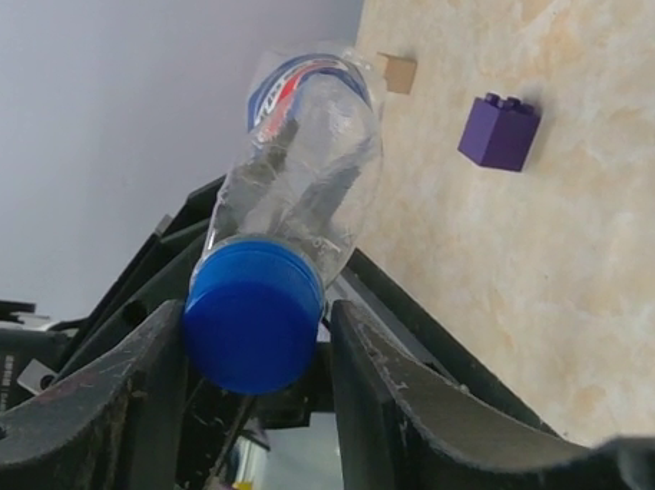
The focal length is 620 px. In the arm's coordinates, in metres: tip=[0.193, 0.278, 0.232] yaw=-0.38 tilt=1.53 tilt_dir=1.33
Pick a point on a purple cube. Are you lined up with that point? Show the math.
Purple cube: at (502, 123)
Going straight down, the gripper lands: right of the image
Error right in the image ≈ -0.110 m
Error up in the image ≈ 0.196 m
Image right, in the arm's axes = (cos(yaw), sin(yaw)) = (cos(-0.38), sin(-0.38)) = (0.929, -0.371)
Image up, in the arm's axes = (-sin(yaw), cos(yaw)) = (0.371, 0.929)
Move = error right × image right + error up × image up = -0.110 × (0.929, -0.371) + 0.196 × (0.371, 0.929) = (-0.029, 0.223) m
New position = tip + move = (0.193, 0.278) + (-0.029, 0.223) = (0.164, 0.501) m
Length of the move = √((-0.029)² + 0.223²) = 0.225 m
Lined up (within 0.02 m)? 0.225 ≥ 0.02, so no
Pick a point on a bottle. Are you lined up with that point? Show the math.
Bottle: at (300, 185)
Going straight down, the gripper lands: right of the image
Error right in the image ≈ 0.003 m
Error up in the image ≈ 0.037 m
Image right, in the arm's axes = (cos(yaw), sin(yaw)) = (cos(-0.38), sin(-0.38)) = (0.929, -0.371)
Image up, in the arm's axes = (-sin(yaw), cos(yaw)) = (0.371, 0.929)
Move = error right × image right + error up × image up = 0.003 × (0.929, -0.371) + 0.037 × (0.371, 0.929) = (0.017, 0.033) m
New position = tip + move = (0.193, 0.278) + (0.017, 0.033) = (0.210, 0.311) m
Length of the move = √(0.017² + 0.033²) = 0.037 m
Lined up (within 0.02 m)? 0.037 ≥ 0.02, so no
